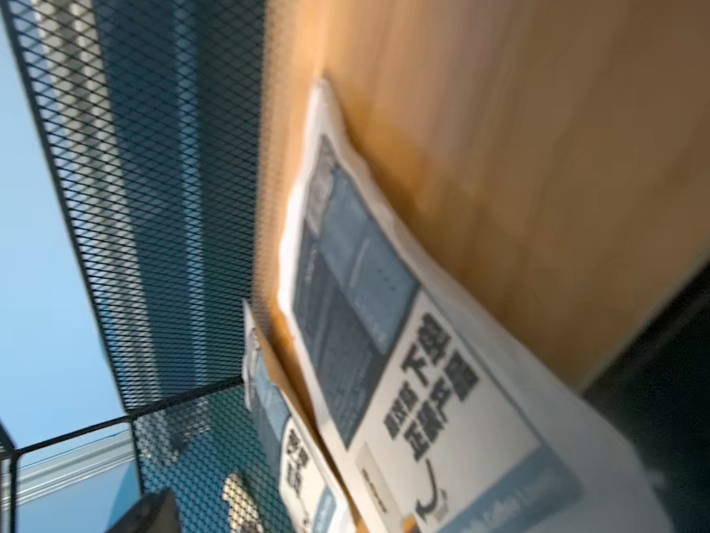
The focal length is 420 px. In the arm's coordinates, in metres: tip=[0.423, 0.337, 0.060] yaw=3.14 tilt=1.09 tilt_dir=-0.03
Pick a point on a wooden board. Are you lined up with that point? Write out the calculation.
Wooden board: at (589, 87)
Where the gripper would land if lowered vertically: (431, 487)
Error right in the picture: about 0.009 m
Error up in the picture: about 0.085 m
Picture right, in the arm's axes = (cos(yaw), sin(yaw)) = (cos(3.14), sin(3.14)) = (-1.000, 0.002)
Picture up, in the arm's axes = (-sin(yaw), cos(yaw)) = (-0.002, -1.000)
Move = error right * picture right + error up * picture up = 0.009 * (-1.000, 0.002) + 0.085 * (-0.002, -1.000) = (-0.009, -0.085) m
Goal = tip + move = (0.423, 0.337) + (-0.009, -0.085) = (0.414, 0.252) m
Distance to move = sqrt((-0.009)^2 + (-0.085)^2) = 0.085 m
Lined up (within 0.02 m)? 0.085 >= 0.02, so no
